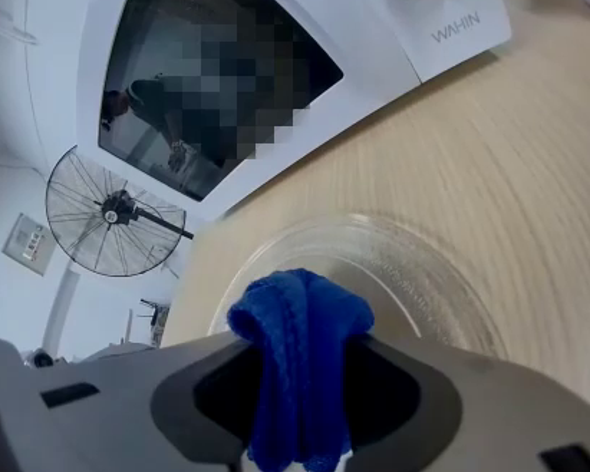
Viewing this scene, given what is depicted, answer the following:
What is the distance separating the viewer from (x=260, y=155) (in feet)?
0.73

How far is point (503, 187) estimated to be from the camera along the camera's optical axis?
8.0 cm

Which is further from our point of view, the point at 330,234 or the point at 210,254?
the point at 210,254

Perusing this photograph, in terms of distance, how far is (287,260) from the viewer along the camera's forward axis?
0.606 feet

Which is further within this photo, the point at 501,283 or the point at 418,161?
the point at 418,161

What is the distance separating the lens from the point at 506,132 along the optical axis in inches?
3.29

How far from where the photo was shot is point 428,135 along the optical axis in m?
0.13

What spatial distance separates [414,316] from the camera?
93mm

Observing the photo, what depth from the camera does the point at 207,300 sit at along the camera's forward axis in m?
0.28

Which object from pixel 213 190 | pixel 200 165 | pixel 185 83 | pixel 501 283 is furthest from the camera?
pixel 213 190

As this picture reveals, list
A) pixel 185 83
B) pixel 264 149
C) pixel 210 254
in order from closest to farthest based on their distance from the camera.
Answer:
pixel 185 83, pixel 264 149, pixel 210 254

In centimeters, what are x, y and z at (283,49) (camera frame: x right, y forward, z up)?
(-1.0, 12.5, 13.3)

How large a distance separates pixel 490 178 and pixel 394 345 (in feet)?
0.32

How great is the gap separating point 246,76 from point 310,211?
126 mm

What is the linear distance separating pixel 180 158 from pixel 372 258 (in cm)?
24.5

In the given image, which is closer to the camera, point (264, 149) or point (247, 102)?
point (247, 102)

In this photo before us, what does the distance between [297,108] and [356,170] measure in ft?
0.24

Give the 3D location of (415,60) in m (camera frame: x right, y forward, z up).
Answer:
(0.082, 0.111, 0.121)

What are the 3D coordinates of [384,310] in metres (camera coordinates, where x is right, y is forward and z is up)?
(0.046, 0.106, -0.040)

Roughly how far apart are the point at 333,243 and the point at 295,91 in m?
0.12

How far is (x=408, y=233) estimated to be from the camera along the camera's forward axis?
11.3 centimetres

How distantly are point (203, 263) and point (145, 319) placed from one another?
245.9 centimetres

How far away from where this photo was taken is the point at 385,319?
0.340ft
